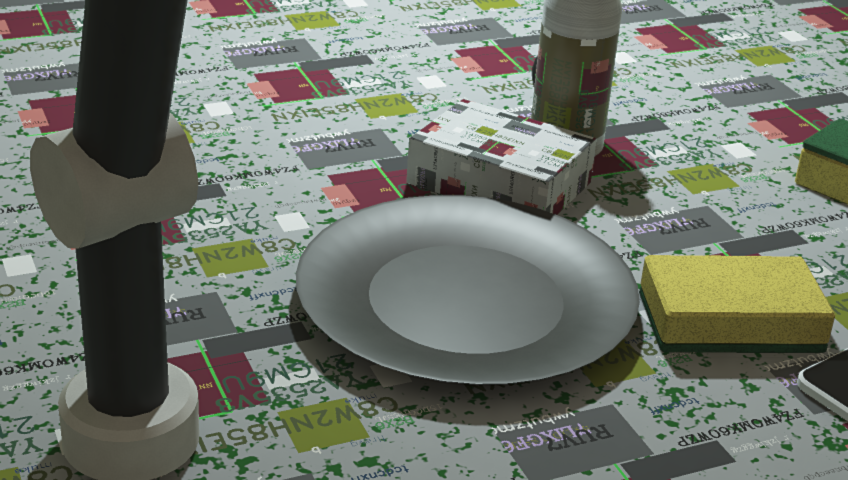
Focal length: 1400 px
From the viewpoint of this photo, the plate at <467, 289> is 895 millimeters away.
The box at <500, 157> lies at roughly 980 millimeters from the camera.
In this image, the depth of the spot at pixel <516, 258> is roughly 931 millimeters.
